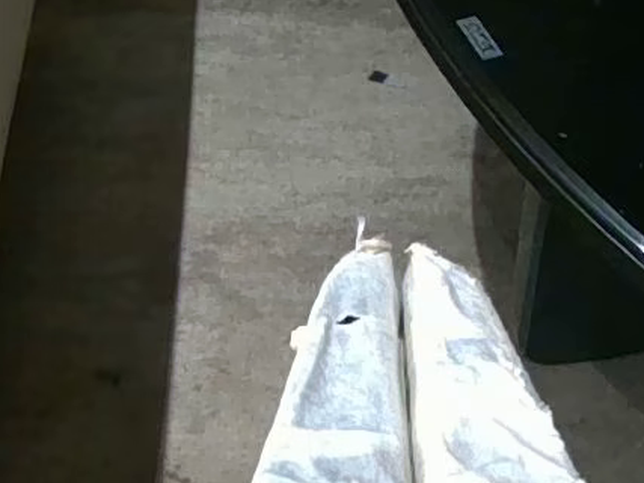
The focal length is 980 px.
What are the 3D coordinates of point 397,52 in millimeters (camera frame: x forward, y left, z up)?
(1049, -77, 195)

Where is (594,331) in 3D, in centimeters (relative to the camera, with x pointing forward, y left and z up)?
(80.8, -22.3, -7.5)

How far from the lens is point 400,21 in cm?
107.7

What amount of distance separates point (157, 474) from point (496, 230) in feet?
1.252

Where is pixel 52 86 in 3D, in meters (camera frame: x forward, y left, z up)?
(1.002, 0.273, 0.154)

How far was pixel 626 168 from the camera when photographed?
38.7 cm

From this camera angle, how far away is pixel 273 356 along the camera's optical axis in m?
0.824

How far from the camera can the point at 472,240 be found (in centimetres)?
90.7

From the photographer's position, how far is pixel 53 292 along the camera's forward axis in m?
0.856

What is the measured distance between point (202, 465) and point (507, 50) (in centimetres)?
46.3

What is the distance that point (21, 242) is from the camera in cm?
88.6

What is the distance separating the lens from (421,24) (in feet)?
1.416

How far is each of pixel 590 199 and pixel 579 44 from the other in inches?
3.56

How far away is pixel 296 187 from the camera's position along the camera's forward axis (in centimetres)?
93.5

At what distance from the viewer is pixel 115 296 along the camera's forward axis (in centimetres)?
85.4

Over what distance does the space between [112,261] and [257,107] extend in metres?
0.226
